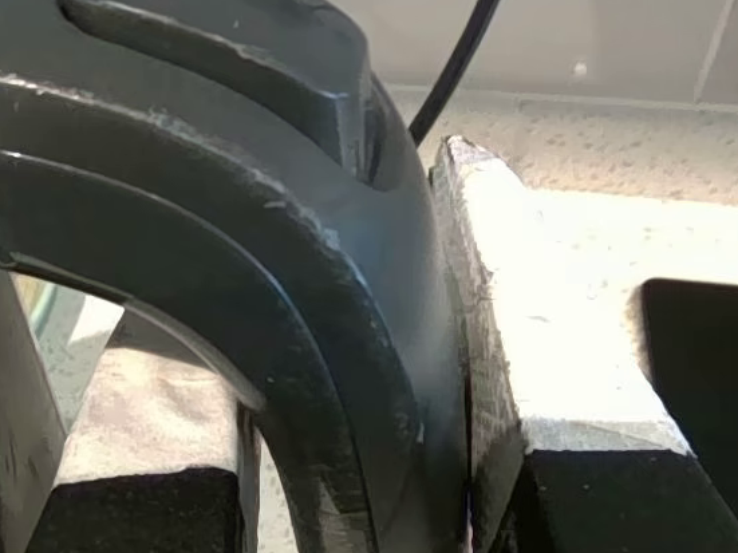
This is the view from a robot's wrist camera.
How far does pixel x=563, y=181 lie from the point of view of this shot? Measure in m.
~0.410 m
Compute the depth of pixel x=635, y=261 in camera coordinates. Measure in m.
~0.392 m
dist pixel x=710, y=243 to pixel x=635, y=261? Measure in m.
~0.036 m
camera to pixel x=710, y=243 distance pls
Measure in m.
~0.399 m
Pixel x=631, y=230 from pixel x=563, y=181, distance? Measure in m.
~0.037 m
